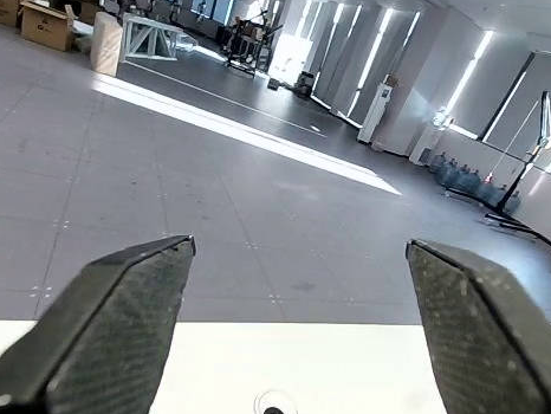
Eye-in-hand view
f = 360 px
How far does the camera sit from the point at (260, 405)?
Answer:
It's 15.9 in away.
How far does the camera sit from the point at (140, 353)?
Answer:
It's 2.9 in away.
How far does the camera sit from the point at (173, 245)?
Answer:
It's 3.6 in away.
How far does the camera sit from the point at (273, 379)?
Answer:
It's 17.5 in away.
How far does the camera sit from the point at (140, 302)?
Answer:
It's 2.9 in away.
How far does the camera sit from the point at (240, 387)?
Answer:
It's 16.5 in away.
